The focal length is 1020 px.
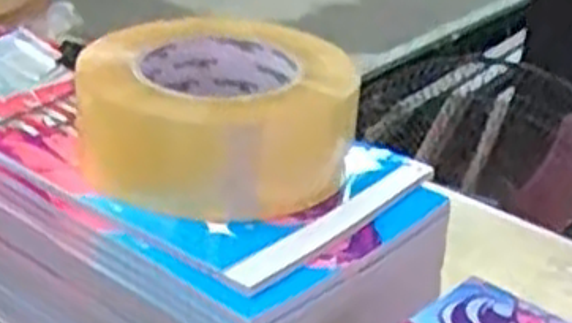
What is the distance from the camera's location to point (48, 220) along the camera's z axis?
46.9cm

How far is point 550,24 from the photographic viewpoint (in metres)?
2.384

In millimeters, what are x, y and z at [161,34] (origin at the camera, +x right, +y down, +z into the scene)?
(-63, -65, 523)

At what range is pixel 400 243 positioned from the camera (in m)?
0.468

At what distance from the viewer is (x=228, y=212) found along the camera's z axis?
0.462 m

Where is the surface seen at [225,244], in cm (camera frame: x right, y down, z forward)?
(-2.7, 3.7, 45.1)

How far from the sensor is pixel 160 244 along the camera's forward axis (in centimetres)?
44.6

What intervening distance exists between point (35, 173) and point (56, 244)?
3.6 cm

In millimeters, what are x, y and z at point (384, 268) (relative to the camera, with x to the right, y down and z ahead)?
(46, 50, 473)

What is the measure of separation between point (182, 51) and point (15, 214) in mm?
117

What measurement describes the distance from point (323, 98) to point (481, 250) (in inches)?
19.99

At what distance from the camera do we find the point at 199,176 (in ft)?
1.498

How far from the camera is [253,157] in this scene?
1.477 feet

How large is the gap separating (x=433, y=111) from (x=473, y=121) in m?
0.110

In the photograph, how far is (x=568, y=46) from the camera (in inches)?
92.53

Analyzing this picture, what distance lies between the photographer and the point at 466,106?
2.791 meters
